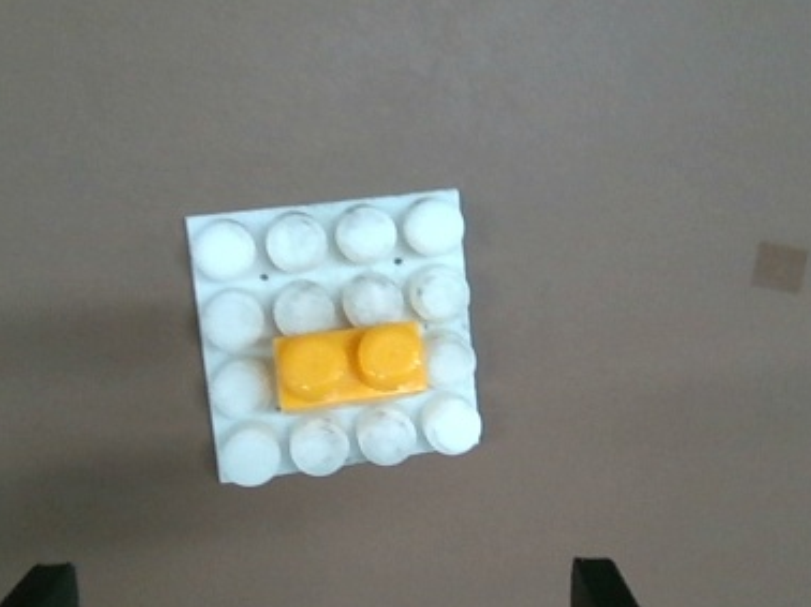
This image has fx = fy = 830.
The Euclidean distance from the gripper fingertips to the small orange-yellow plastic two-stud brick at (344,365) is 7 in.
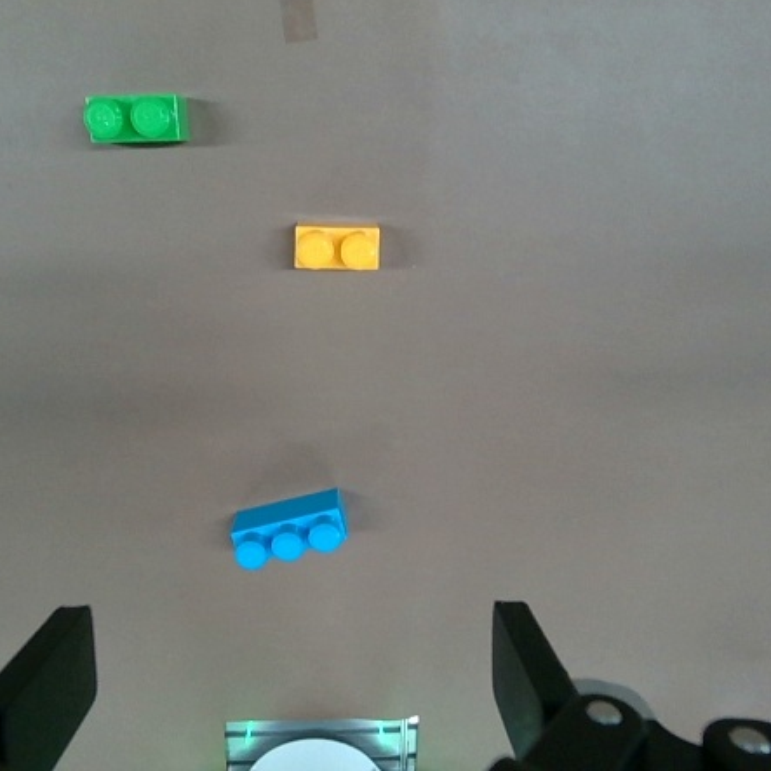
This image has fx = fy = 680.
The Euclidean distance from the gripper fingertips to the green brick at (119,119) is 15 in.
